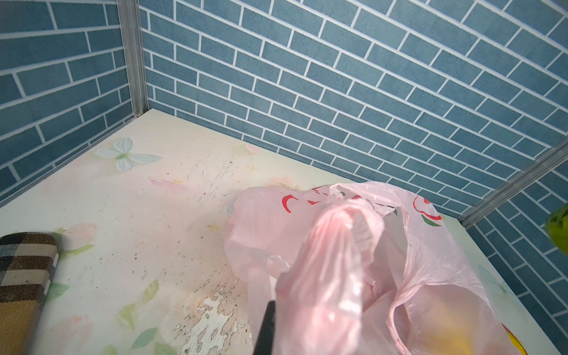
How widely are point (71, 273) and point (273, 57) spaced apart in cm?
57.6

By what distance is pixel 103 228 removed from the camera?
31.7cm

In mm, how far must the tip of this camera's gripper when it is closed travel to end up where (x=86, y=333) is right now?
280

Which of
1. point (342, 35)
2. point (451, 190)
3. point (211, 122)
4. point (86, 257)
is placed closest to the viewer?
point (86, 257)

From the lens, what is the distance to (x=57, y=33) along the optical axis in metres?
0.37

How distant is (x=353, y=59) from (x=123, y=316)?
67.4 cm

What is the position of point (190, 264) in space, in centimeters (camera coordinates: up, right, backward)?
(-11.2, -14.1, -32.1)

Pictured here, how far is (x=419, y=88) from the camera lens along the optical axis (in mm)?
554

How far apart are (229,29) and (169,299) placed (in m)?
0.57

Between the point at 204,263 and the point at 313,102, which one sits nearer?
the point at 204,263

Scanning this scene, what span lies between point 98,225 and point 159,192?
10.7 cm

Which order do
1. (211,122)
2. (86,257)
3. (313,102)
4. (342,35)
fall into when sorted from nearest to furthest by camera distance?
(86,257) → (342,35) → (313,102) → (211,122)

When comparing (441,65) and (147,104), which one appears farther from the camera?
(147,104)

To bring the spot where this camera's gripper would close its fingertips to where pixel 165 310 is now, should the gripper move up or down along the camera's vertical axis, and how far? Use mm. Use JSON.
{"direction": "down", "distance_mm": 102}

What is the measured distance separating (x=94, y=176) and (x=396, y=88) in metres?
0.74

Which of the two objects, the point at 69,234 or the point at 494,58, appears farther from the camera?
the point at 494,58

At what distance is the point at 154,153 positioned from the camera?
47.1 centimetres

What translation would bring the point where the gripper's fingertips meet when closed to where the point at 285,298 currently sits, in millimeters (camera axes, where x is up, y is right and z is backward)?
(9, 3, 14)

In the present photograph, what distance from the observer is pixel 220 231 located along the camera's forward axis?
381mm

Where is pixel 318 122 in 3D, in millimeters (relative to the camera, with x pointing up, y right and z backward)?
(199, 129, -628)

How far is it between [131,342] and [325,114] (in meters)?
0.63

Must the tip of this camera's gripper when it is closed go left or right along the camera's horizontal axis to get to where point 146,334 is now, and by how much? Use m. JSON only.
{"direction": "left", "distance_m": 0.163}

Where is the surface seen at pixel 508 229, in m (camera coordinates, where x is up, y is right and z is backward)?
(-0.127, 0.812, -0.698)

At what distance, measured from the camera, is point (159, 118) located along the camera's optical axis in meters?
0.57

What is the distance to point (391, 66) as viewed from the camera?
1.735 ft

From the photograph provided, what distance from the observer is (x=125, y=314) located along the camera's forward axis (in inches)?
9.96

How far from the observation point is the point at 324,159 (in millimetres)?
703
